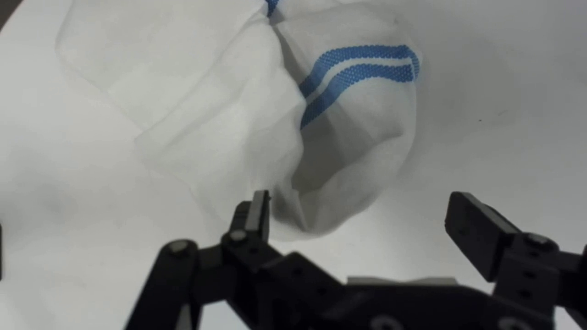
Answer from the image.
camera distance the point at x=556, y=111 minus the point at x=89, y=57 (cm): -4.8
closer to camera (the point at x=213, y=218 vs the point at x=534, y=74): point at x=534, y=74
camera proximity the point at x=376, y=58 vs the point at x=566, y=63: point at x=376, y=58
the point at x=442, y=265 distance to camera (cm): 25.4
